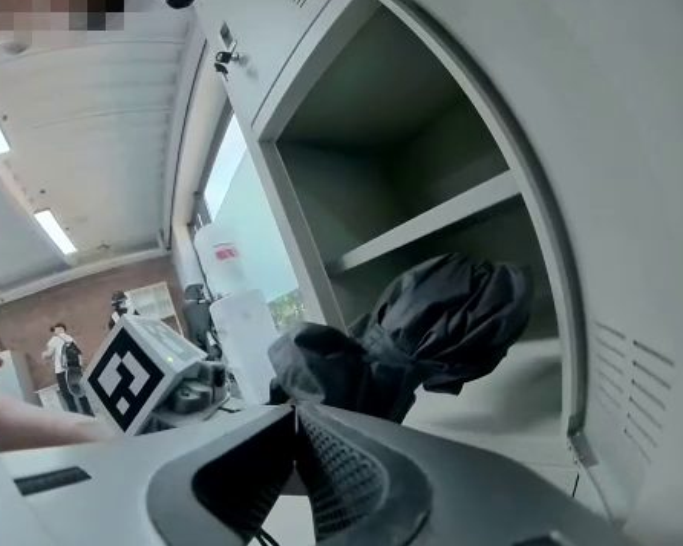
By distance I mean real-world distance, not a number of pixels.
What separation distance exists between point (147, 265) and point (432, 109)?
4791 mm

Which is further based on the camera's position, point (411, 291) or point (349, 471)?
point (411, 291)

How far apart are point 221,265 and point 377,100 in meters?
1.200

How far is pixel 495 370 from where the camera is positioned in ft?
0.919

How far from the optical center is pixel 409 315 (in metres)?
0.153

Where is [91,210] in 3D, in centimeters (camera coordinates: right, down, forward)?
(-329.0, -94.8, 197.7)

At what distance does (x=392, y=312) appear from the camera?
0.167 metres

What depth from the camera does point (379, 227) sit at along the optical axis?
472mm

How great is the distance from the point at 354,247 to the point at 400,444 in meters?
0.351

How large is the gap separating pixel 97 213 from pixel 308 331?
3947 millimetres

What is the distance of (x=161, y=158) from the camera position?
2087 millimetres

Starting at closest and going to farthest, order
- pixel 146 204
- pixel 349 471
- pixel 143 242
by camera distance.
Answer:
1. pixel 349 471
2. pixel 146 204
3. pixel 143 242

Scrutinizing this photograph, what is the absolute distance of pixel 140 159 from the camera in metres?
1.900

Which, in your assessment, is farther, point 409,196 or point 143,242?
point 143,242

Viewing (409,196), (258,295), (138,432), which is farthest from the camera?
(258,295)

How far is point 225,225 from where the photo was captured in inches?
51.09

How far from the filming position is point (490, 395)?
0.771 ft

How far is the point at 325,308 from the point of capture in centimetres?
30.7

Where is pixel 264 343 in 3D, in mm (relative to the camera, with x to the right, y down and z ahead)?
(-449, 418, 1269)

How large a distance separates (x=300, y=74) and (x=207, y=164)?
2.697 metres

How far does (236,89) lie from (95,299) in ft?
15.755

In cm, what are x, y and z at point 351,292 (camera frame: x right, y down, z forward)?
(1.6, 3.1, 36.7)
